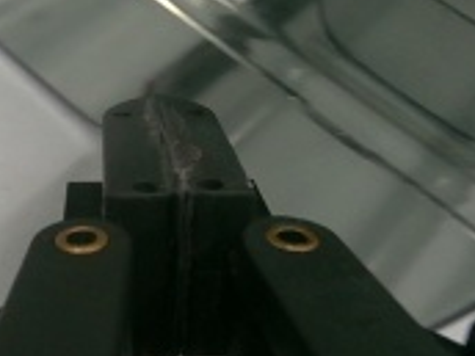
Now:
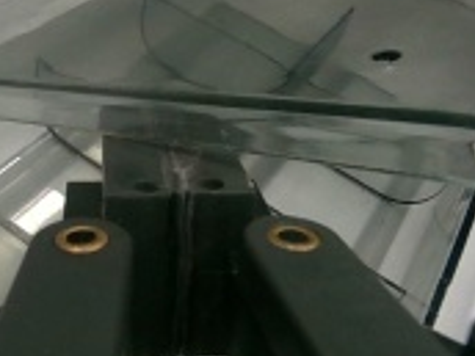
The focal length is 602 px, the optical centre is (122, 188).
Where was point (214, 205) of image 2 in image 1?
on the gripper
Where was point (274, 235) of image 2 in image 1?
on the gripper
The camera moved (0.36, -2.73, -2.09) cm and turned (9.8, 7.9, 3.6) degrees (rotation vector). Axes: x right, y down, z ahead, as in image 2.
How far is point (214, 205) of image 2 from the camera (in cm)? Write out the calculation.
Same point in image 1: it moves with the camera, so can't triangulate
Depth by eye ≈ 8.0 cm
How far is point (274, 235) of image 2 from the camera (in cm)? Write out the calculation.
Same point in image 1: it moves with the camera, so can't triangulate
Depth by eye ≈ 7.3 cm
